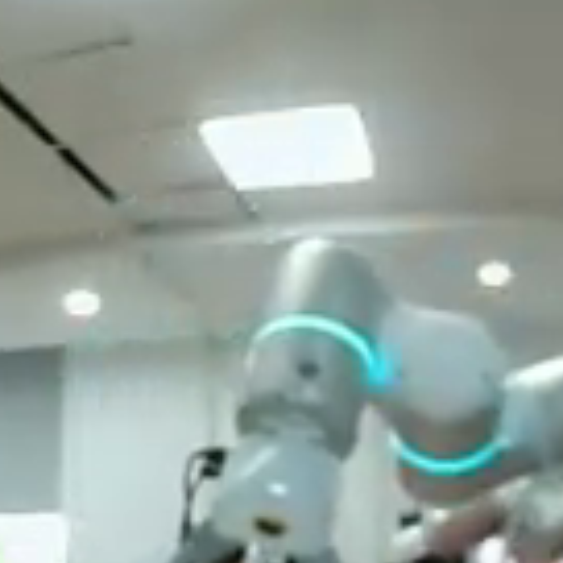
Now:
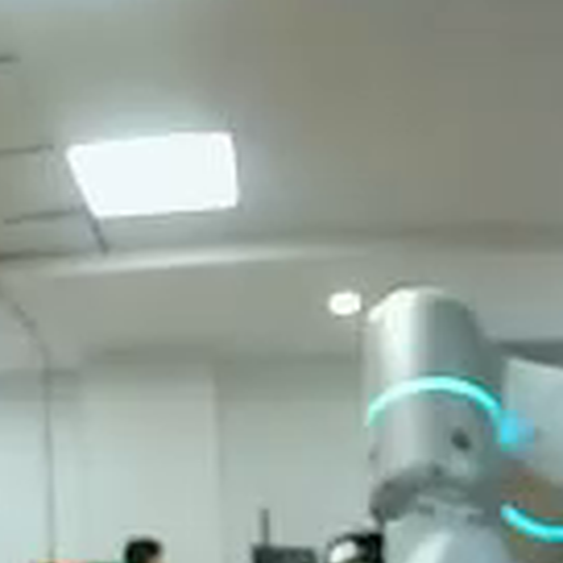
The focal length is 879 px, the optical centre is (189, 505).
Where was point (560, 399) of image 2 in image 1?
[438, 343]
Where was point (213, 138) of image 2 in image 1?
[339, 112]
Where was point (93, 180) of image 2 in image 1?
[228, 154]
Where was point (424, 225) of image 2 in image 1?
[559, 195]
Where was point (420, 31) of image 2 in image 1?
out of view
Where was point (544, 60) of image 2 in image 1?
out of view
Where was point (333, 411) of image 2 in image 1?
hidden
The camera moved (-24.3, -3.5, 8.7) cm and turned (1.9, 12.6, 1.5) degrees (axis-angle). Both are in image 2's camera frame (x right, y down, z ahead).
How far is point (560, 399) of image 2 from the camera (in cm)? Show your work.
Same point in image 1: (438, 343)
Lens distortion: too large to triangulate
Depth ≈ 62.8 cm
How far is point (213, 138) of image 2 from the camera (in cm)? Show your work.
Same point in image 1: (339, 112)
Lens distortion: too large to triangulate
Depth ≈ 298.9 cm
